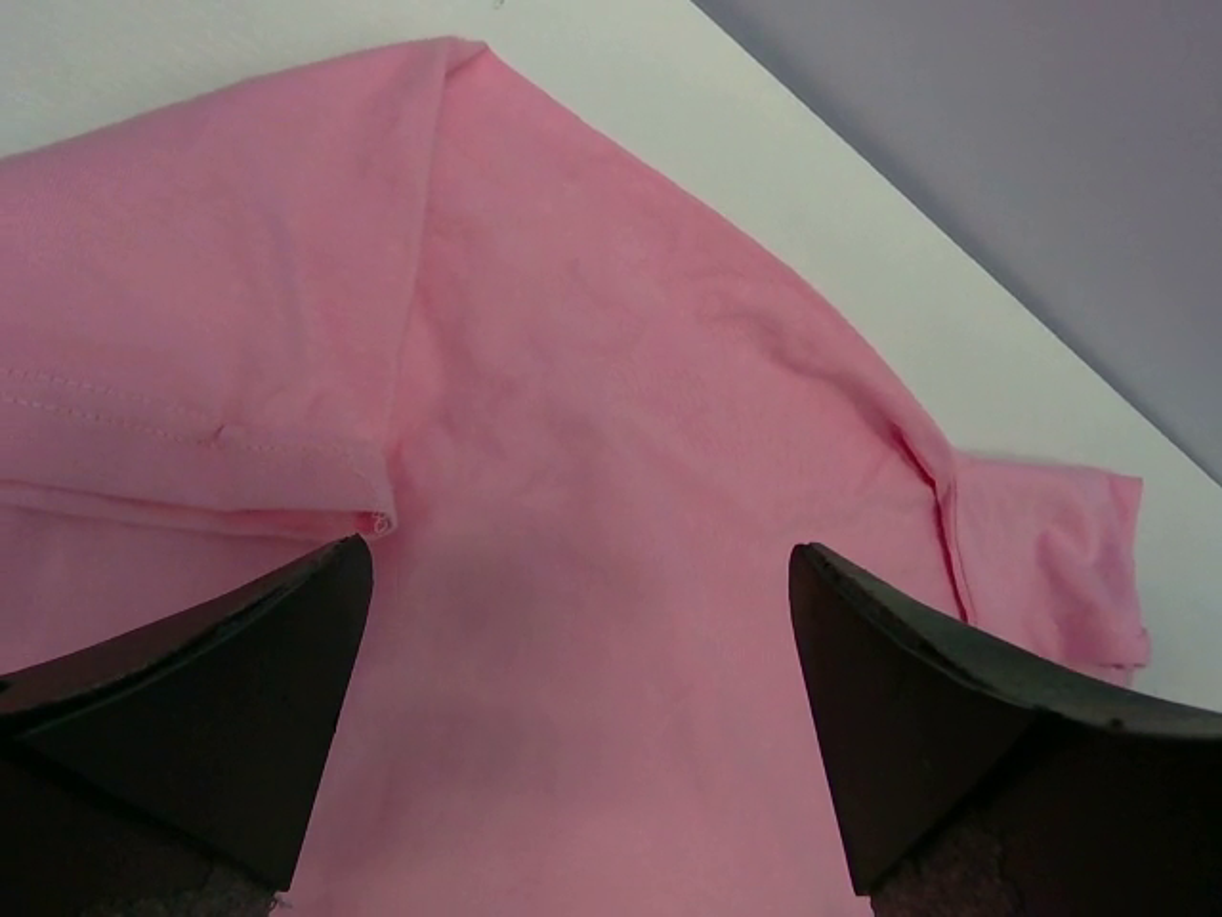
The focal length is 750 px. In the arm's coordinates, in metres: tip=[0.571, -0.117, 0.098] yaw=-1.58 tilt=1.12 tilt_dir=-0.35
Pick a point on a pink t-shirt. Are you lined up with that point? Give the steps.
Pink t-shirt: at (367, 295)
Where the gripper would land if it went straight down: (441, 554)
Offset right in the image ≈ -0.026 m
Offset up in the image ≈ 0.069 m
Image right, in the arm's axes = (cos(yaw), sin(yaw)) = (cos(-1.58), sin(-1.58)) = (-0.009, -1.000)
Image up, in the arm's axes = (-sin(yaw), cos(yaw)) = (1.000, -0.009)
Move = offset right × image right + offset up × image up = -0.026 × (-0.009, -1.000) + 0.069 × (1.000, -0.009) = (0.069, 0.025) m
Target = tip + move = (0.571, -0.117) + (0.069, 0.025) = (0.640, -0.092) m
Length of the move = √(0.069² + 0.025²) = 0.073 m
Lined up (within 0.02 m)? 0.073 ≥ 0.02, so no
